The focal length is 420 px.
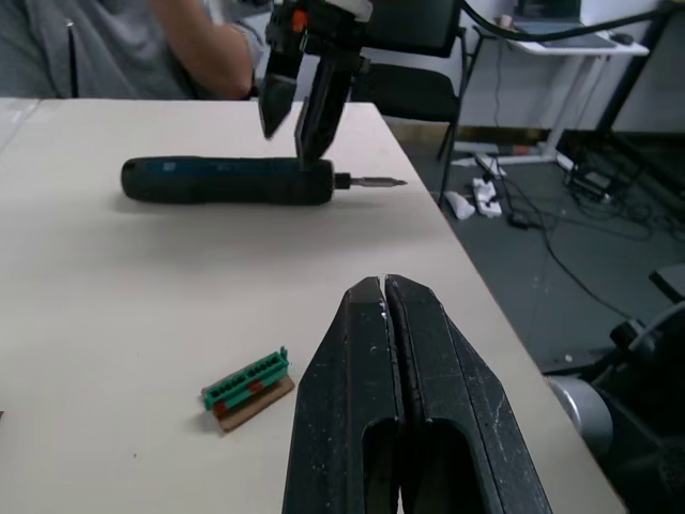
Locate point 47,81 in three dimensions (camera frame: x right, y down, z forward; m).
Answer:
(-0.455, -0.266, 0.638)

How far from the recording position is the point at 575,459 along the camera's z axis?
22.1 centimetres

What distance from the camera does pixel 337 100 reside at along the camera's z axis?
0.967 ft

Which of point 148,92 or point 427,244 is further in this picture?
point 148,92

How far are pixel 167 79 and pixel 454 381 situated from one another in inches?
29.70

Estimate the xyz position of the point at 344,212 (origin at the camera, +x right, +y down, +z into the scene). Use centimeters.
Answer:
(0.0, -3.8, 37.3)

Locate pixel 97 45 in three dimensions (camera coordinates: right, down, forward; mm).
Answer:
(-361, -308, 610)

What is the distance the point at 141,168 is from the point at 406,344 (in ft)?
1.119

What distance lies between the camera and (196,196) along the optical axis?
35.3 cm

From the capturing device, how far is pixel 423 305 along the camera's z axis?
77 mm

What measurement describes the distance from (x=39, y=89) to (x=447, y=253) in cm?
66.4

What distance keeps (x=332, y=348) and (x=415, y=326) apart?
0.048 feet

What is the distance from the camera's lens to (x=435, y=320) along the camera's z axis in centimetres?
7.4

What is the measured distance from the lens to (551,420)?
0.238 meters

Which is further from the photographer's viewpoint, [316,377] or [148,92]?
[148,92]

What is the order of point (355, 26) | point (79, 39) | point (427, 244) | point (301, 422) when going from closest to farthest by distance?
point (301, 422) → point (355, 26) → point (427, 244) → point (79, 39)

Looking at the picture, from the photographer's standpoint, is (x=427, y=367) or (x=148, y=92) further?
(x=148, y=92)

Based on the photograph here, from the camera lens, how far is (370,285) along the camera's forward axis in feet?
0.283

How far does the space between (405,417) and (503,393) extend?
16 mm

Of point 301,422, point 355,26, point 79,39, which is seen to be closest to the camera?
point 301,422

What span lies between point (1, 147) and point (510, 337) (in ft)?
1.722

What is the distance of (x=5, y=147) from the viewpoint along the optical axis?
0.439 metres

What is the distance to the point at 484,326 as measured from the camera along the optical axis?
0.949ft
